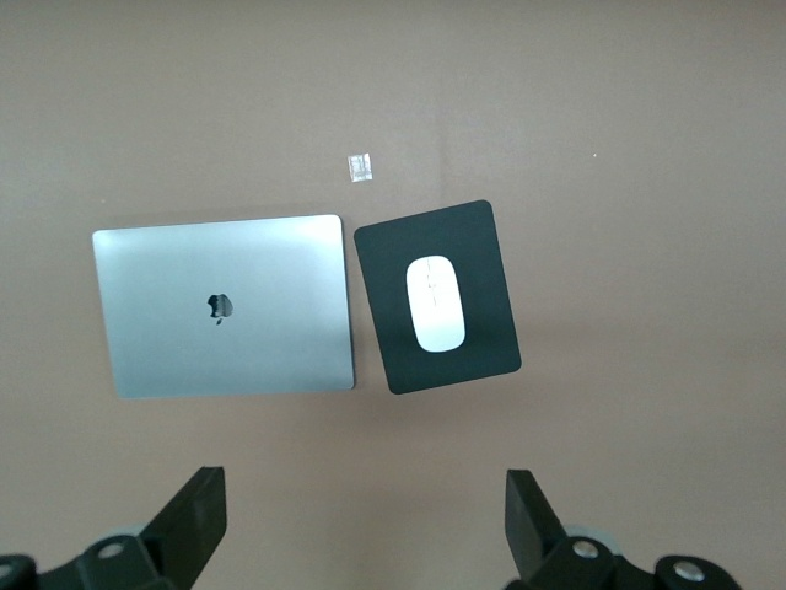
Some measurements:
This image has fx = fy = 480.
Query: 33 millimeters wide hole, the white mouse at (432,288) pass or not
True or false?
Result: false
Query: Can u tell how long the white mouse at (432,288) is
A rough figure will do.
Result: approximately 115 millimeters
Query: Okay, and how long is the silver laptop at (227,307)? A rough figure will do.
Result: approximately 302 millimeters
